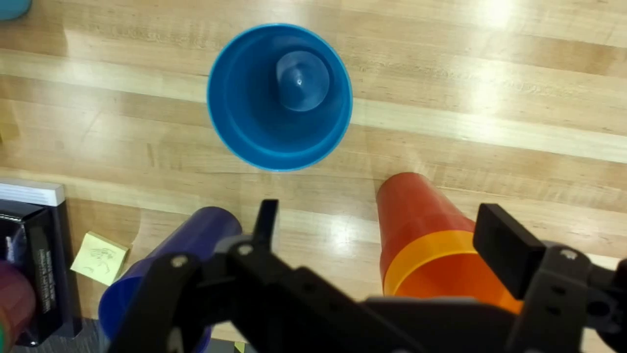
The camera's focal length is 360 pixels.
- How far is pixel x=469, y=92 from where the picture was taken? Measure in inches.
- The depth is 13.8 inches.
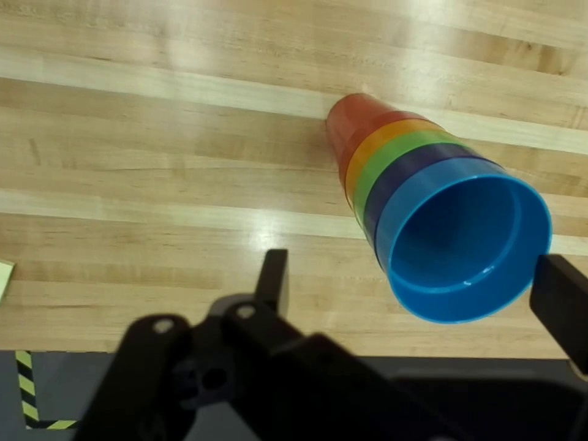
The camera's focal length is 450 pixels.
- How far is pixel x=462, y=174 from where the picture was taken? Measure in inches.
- The depth is 8.4 inches.
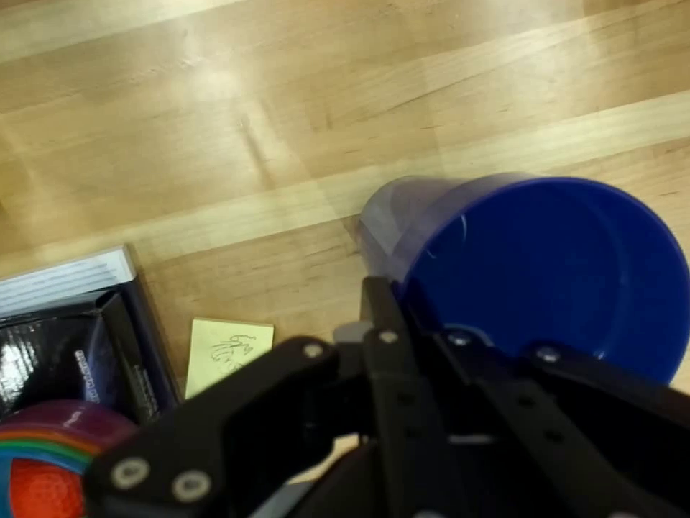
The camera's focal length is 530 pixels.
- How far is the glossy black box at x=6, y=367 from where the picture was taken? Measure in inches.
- The depth is 10.8 inches.
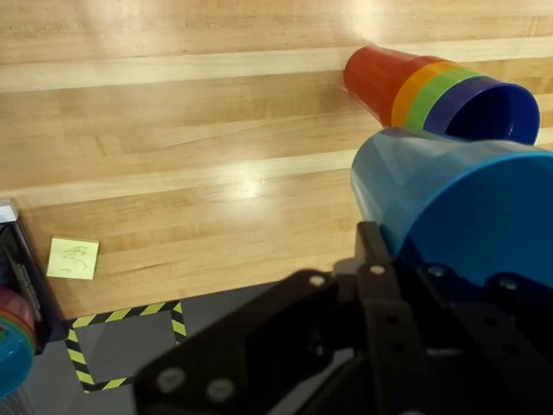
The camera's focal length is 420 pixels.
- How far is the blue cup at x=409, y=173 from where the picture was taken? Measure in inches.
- The depth is 6.3 inches.
